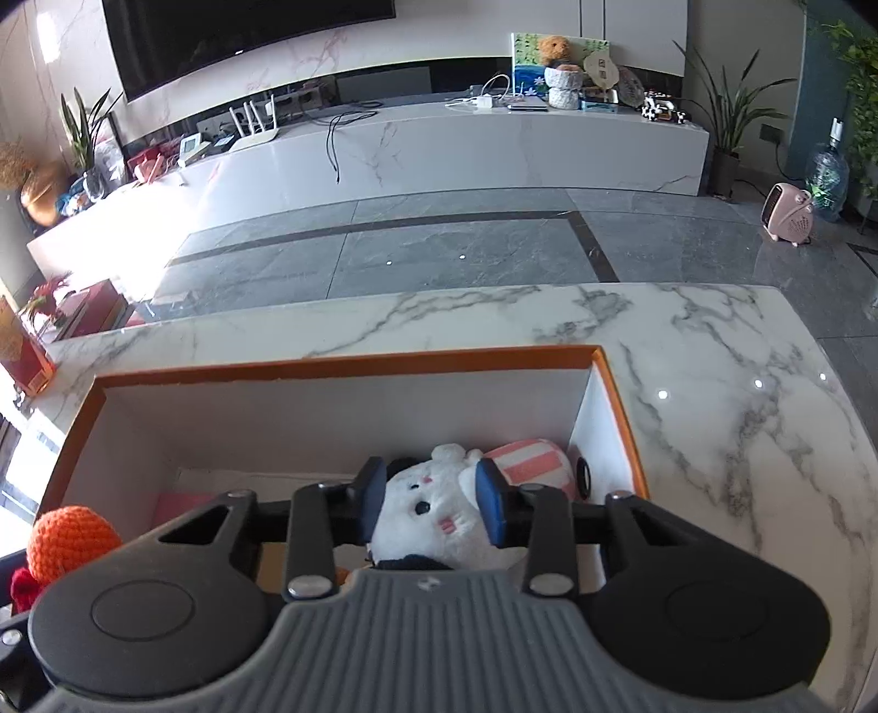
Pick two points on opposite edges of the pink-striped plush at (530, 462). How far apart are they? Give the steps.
Physical span ≈ 4.6 cm
Edge pixels: (488, 452), (574, 474)
Apparent span = √((574 - 488)² + (474 - 452)²) = 89 px
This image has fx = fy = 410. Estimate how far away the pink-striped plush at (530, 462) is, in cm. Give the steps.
Depth = focal length · physical span / apparent span = 410 · 4.6 / 89 = 21.2 cm
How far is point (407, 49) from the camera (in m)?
1.167
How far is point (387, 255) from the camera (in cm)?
113.8
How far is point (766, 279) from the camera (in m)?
0.962
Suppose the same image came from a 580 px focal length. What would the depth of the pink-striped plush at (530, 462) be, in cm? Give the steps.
Depth = focal length · physical span / apparent span = 580 · 4.6 / 89 = 30.0 cm
